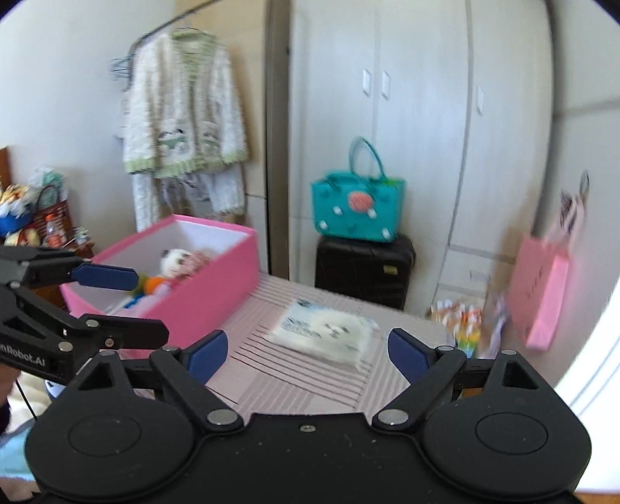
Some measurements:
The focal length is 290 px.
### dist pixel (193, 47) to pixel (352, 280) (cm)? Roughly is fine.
Pixel (352, 280) lies at a distance from pixel (193, 47) of about 117 centimetres.

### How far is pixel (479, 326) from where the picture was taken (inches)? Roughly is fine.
The depth of pixel (479, 326) is 41 inches.

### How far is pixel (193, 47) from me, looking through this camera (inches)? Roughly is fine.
The estimated depth of pixel (193, 47) from the camera is 34 inches.

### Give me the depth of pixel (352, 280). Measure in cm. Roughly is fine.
Pixel (352, 280) sits 103 centimetres from the camera.

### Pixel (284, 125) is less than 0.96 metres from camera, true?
no

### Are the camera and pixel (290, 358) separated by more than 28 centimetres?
yes

